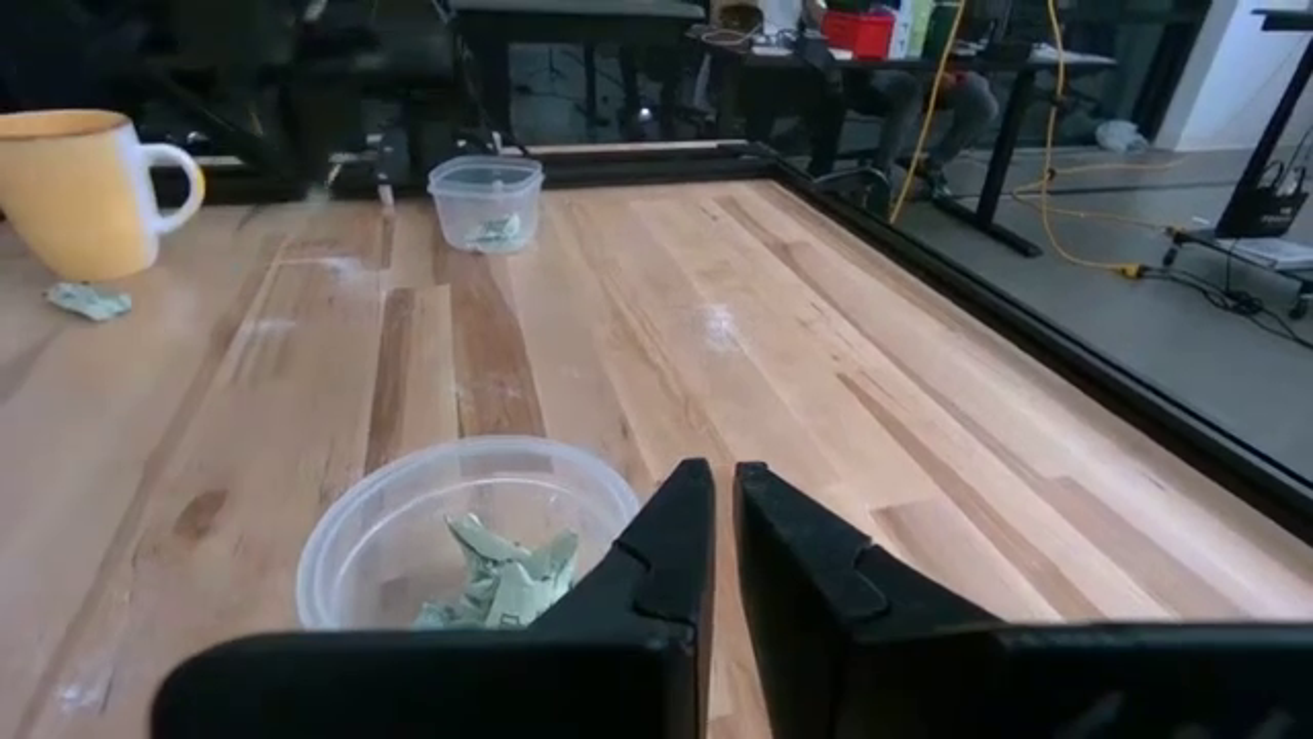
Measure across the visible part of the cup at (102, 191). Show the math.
Actual size ≈ 12.0 cm
Edges: (102, 111), (102, 280)
Size in pixels = 280 - 111 = 169 px
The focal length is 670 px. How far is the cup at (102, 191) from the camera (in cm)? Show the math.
Distance from the camera = focal length × actual size / size in pixels = 670 × 12.0 / 169 = 47.6 cm
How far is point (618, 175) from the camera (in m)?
0.730
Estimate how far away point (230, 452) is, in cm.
32.6
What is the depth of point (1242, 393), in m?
1.948
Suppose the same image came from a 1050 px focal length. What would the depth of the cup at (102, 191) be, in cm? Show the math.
Distance from the camera = focal length × actual size / size in pixels = 1050 × 12.0 / 169 = 74.6 cm
